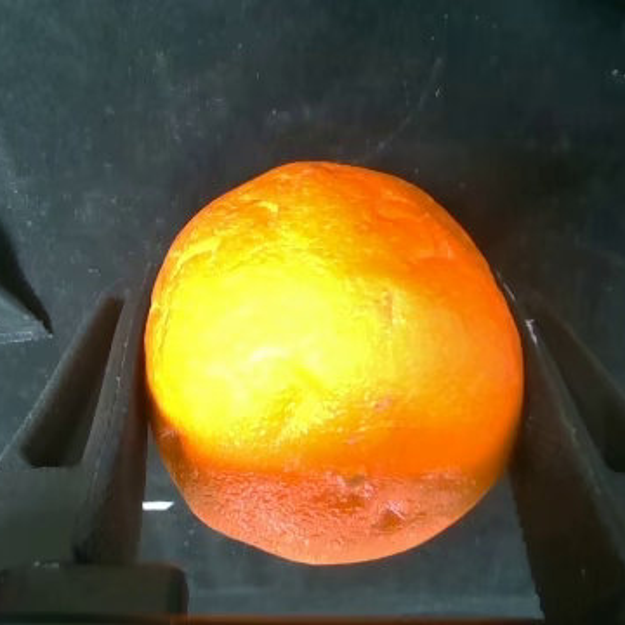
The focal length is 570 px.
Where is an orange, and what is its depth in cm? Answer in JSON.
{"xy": [332, 355], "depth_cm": 7.9}
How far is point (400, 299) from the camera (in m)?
0.081
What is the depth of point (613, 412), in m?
0.087
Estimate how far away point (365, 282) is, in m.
0.081
